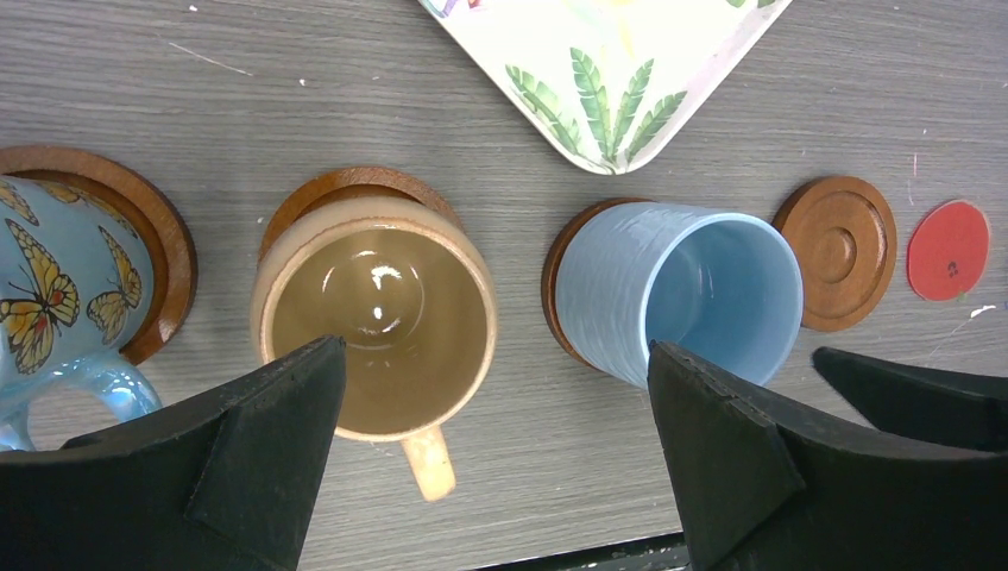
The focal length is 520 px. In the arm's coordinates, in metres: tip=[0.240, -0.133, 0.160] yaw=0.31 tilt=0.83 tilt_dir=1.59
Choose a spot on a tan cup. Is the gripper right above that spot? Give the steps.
Tan cup: pixel (372, 276)
Where the gripper would land: (432, 307)
Offset right in the picture: about -0.026 m
Offset up in the picture: about 0.014 m
Picture right, in the arm's axes = (cos(yaw), sin(yaw)) = (cos(0.31), sin(0.31)) = (0.952, 0.305)
Picture up, in the arm's axes = (-sin(yaw), cos(yaw)) = (-0.305, 0.952)
Move = offset right * picture right + offset up * picture up = -0.026 * (0.952, 0.305) + 0.014 * (-0.305, 0.952) = (-0.029, 0.005) m
Goal = tip + move = (0.240, -0.133) + (-0.029, 0.005) = (0.211, -0.128) m
Length of the move = sqrt((-0.029)^2 + 0.005^2) = 0.029 m
Lined up (within 0.02 m)? 0.029 >= 0.02, so no
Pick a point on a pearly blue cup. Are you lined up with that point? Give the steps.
Pearly blue cup: pixel (680, 274)
Where the gripper would land: (432, 307)
Offset right in the picture: about 0.158 m
Offset up in the picture: about 0.012 m
Picture right, in the arm's axes = (cos(yaw), sin(yaw)) = (cos(0.31), sin(0.31)) = (0.952, 0.305)
Picture up, in the arm's axes = (-sin(yaw), cos(yaw)) = (-0.305, 0.952)
Move = offset right * picture right + offset up * picture up = 0.158 * (0.952, 0.305) + 0.012 * (-0.305, 0.952) = (0.147, 0.060) m
Goal = tip + move = (0.240, -0.133) + (0.147, 0.060) = (0.387, -0.073) m
Length of the move = sqrt(0.147^2 + 0.060^2) = 0.159 m
Lined up (within 0.02 m)? 0.159 >= 0.02, so no
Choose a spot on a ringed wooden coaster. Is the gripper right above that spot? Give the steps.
Ringed wooden coaster: pixel (835, 220)
Where the gripper would land: (432, 307)
Offset right in the picture: about 0.286 m
Offset up in the picture: about 0.048 m
Picture right, in the arm's axes = (cos(yaw), sin(yaw)) = (cos(0.31), sin(0.31)) = (0.952, 0.305)
Picture up, in the arm's axes = (-sin(yaw), cos(yaw)) = (-0.305, 0.952)
Move = offset right * picture right + offset up * picture up = 0.286 * (0.952, 0.305) + 0.048 * (-0.305, 0.952) = (0.258, 0.133) m
Goal = tip + move = (0.240, -0.133) + (0.258, 0.133) = (0.498, 0.000) m
Length of the move = sqrt(0.258^2 + 0.133^2) = 0.290 m
Lined up (within 0.02 m)? 0.290 >= 0.02, so no
